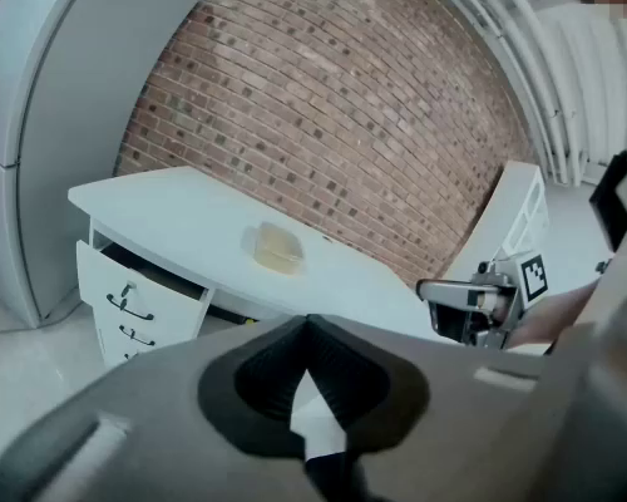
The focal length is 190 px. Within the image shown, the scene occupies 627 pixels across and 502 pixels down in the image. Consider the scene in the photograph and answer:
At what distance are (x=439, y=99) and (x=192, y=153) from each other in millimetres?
1353

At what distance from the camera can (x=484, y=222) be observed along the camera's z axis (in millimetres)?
1120

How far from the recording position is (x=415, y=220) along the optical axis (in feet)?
3.610

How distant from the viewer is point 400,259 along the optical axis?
1.219 m

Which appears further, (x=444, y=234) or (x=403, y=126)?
(x=444, y=234)

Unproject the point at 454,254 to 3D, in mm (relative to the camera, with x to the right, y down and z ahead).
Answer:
(1133, 51, 1336)

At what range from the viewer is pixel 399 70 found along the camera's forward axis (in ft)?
2.183

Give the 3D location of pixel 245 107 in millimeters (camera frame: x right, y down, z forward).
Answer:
(-294, -609, 643)

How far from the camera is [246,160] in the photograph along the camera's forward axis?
2.470 ft

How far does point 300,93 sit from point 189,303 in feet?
2.880

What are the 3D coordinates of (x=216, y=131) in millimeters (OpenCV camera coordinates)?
(-425, -512, 665)

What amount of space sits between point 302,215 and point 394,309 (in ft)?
1.949

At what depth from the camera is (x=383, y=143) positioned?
0.838m

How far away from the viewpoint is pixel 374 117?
0.766 m

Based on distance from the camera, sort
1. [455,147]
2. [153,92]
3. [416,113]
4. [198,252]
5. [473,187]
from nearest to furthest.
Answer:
1. [198,252]
2. [153,92]
3. [416,113]
4. [455,147]
5. [473,187]

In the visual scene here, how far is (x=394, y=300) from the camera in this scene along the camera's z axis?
2.219ft

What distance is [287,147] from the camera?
764mm

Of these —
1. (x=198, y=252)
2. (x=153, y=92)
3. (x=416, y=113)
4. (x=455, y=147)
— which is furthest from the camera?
(x=455, y=147)

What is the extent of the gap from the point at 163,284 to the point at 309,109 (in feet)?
2.763

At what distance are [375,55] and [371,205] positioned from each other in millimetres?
783

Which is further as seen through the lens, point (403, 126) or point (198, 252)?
point (403, 126)

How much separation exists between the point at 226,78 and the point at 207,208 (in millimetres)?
617
